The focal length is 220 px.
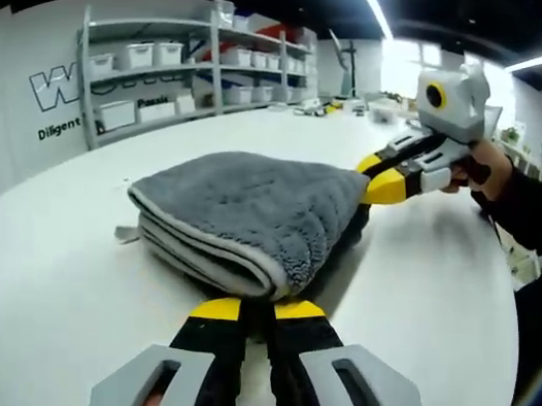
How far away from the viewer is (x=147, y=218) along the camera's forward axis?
15.8 centimetres

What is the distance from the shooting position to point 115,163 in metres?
0.461

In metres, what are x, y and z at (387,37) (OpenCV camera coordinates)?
(2.781, -3.715, 3.391)

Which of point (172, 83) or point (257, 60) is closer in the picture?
point (172, 83)

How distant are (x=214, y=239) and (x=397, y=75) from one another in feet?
18.380

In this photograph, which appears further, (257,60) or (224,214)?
(257,60)

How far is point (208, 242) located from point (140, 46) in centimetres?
215.2

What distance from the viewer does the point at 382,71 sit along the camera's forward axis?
3.984 meters

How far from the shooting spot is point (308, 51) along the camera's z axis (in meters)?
3.582

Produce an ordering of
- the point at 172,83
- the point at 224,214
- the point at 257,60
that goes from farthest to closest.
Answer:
the point at 257,60, the point at 172,83, the point at 224,214

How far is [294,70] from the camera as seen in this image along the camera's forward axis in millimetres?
3410

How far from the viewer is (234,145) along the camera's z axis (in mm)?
524

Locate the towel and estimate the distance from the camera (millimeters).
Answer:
[249,210], 134 millimeters

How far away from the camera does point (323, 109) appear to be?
3.397 feet

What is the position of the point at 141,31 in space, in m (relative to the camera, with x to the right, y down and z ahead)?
(-1.303, -1.803, 1.450)

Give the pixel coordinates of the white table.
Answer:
(54, 282)

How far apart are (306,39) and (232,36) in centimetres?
213.1

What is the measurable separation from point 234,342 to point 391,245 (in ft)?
0.601

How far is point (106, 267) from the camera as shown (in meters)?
0.159
